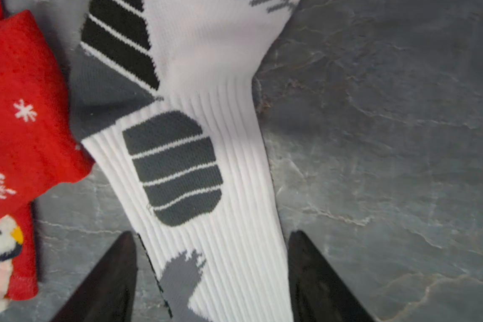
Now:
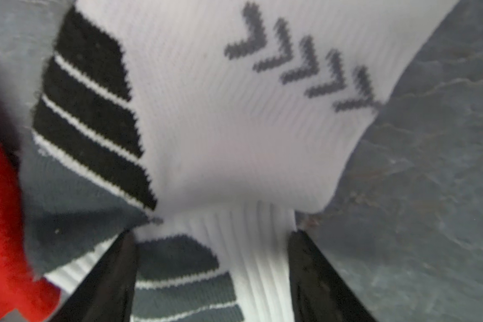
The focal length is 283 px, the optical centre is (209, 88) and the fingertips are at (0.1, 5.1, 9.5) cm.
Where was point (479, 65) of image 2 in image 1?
out of view
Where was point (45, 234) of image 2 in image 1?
[84, 115]
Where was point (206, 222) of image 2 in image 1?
[192, 101]
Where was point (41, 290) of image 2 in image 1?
[80, 155]
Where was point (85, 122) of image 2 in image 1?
[115, 28]
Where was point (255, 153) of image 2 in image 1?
[221, 46]
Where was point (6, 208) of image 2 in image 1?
[60, 96]
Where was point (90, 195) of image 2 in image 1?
[116, 83]
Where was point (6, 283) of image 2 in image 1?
[57, 150]
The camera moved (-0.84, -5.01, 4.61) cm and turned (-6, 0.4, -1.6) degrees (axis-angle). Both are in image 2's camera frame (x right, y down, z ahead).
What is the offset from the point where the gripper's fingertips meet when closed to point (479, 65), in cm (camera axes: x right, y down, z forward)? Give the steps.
Same point in image 1: out of view, so can't triangulate
Depth: about 7.8 cm
Right of the camera = (x - centre x) * depth / focal length = (479 - 209) * 7.8 / 283 = 7.4 cm
Down from the camera = (y - centre y) * depth / focal length = (65 - 88) * 7.8 / 283 = -0.6 cm
From the fingertips = (right, down, depth) - fingertips = (7.4, -0.6, 7.8) - (0.1, 5.1, 9.5) = (7.3, -5.7, -1.7) cm
Between the fingers? no
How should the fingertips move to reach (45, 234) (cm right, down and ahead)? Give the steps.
Same point in image 1: (84, 115)
Lens distortion: small
Without the rotation = (84, 115) rotated by (6, -0.4, 1.6) degrees = (82, 82)
Disparity in y = 82 - 234 = -152 px
Pixels from centre = 82 - 88 = -6 px
Depth = (focal length * move down - pixels from centre * move ahead) / disparity = (283 * (-5.01) - (-6) * 4.61) / (-152) = (-1417.83 - (-27.66)) / (-152) = -1390.17 / (-152) = 9.1 cm
Right of the camera: about -5.3 cm
Down from the camera: about 4.4 cm
From the fingertips = (right, down, depth) - fingertips = (-5.3, 4.4, 9.1) - (0.1, 5.1, 9.5) = (-5.4, -0.7, -0.4) cm
Between the fingers? no
